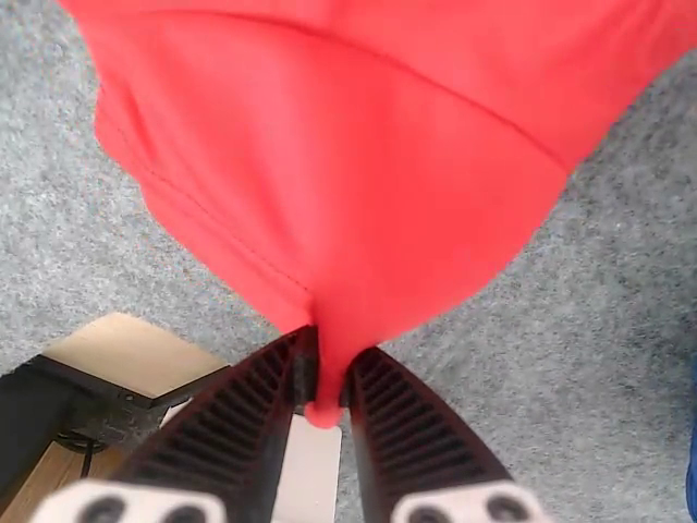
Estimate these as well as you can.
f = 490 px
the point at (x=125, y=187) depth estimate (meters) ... 0.180
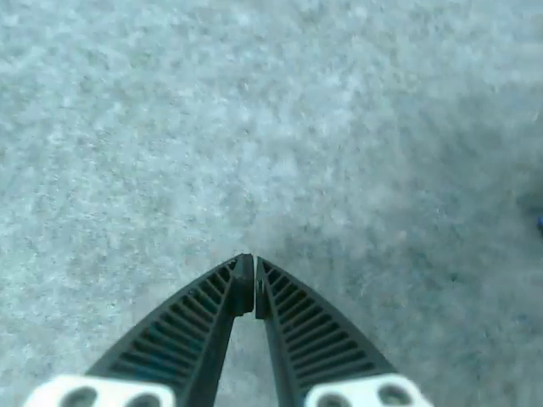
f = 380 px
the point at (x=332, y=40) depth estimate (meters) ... 0.180
